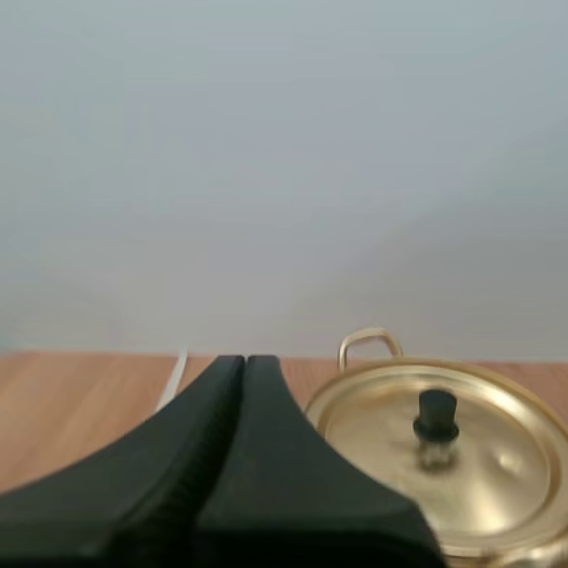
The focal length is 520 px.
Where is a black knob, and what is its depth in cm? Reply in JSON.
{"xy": [434, 426], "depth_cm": 30.4}
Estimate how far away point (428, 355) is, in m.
0.53
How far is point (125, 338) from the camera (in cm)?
53.6
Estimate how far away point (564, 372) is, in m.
0.50
